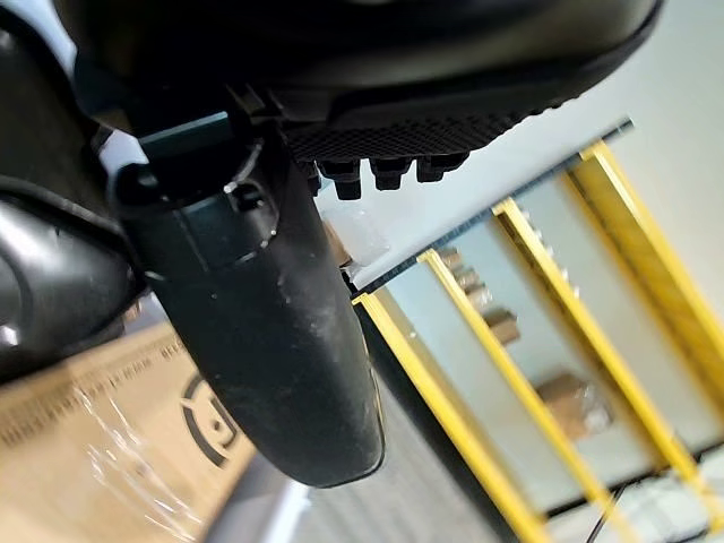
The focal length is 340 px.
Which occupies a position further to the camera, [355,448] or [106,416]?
[106,416]

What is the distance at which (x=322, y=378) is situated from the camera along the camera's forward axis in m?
0.069

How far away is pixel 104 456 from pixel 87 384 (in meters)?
0.048

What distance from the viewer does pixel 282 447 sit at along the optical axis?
0.261ft

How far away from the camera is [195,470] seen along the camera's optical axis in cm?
24.1

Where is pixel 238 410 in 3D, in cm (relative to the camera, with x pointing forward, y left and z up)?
(7.3, 2.6, -2.7)

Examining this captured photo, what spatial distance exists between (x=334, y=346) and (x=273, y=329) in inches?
0.54

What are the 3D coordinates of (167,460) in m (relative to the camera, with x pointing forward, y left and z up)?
(0.229, 0.129, -0.121)

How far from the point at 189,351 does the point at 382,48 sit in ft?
0.199

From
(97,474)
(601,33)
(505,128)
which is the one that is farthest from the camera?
(97,474)

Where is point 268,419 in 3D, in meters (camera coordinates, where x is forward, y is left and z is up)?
(0.073, 0.020, -0.030)

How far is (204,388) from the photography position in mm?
288

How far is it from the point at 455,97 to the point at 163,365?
0.294m

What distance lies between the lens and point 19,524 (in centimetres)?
14.8

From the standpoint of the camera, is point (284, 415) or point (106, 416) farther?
point (106, 416)

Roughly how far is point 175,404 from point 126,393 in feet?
0.120

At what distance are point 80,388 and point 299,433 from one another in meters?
0.212

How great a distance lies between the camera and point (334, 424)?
76 millimetres

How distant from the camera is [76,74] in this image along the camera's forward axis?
49 millimetres

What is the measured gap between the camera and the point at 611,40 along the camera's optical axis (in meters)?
0.044

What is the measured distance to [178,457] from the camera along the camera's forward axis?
0.236 meters

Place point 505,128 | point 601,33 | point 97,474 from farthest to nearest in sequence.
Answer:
point 97,474, point 505,128, point 601,33
